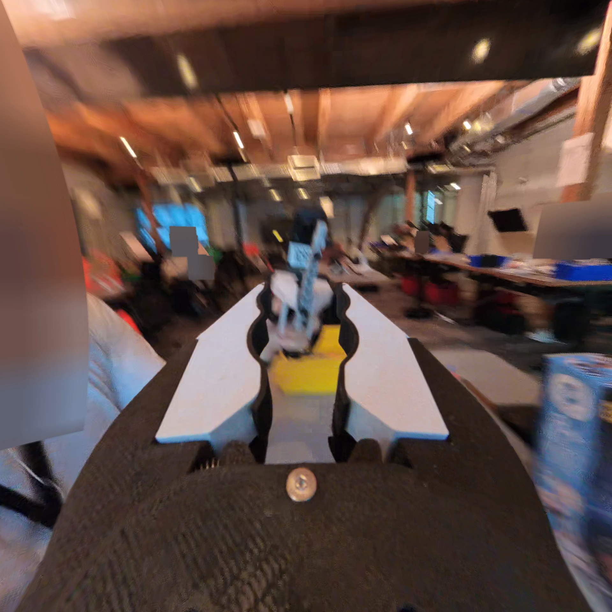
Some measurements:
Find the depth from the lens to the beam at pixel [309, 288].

~20.9cm

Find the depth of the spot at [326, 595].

~3.8cm

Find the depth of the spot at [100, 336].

~38.5cm

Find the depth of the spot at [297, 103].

~466.1cm

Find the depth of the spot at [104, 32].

~234.2cm

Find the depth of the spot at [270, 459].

~45.5cm

